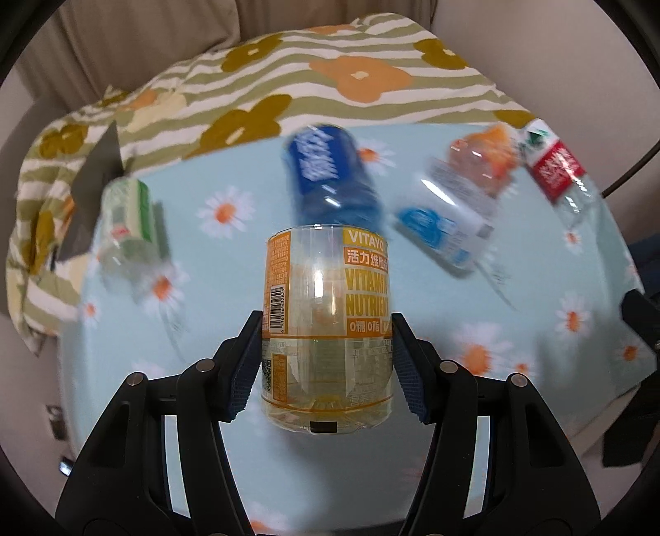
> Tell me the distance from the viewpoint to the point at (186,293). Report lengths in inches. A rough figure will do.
8 inches.
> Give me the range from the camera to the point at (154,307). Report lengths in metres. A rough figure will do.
0.20 metres.
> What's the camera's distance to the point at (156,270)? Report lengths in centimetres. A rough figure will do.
21 centimetres.
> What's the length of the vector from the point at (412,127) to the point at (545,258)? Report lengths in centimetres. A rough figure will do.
21 centimetres.
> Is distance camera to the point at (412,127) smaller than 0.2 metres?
No.
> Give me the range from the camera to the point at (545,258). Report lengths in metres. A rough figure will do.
0.19 metres.
